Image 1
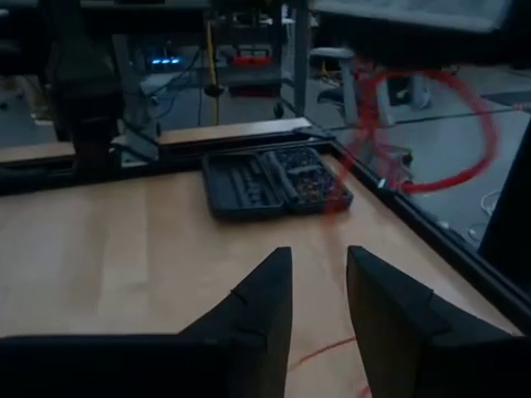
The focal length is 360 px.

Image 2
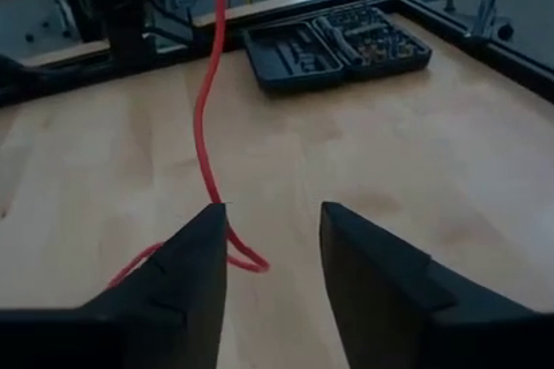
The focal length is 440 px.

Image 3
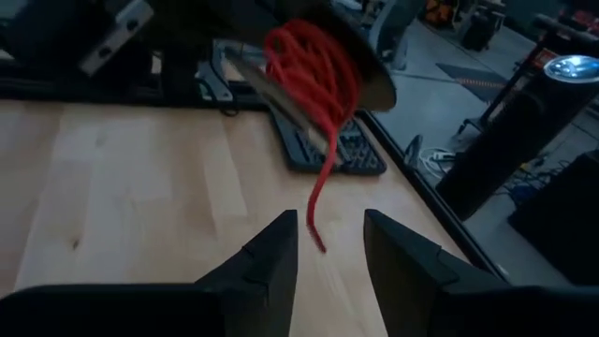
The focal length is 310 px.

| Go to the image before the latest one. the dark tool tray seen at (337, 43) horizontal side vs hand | right |
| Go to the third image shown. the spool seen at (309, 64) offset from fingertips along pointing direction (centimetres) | 4 |
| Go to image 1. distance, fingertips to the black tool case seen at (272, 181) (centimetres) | 38 |
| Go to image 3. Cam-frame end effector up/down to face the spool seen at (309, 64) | up |
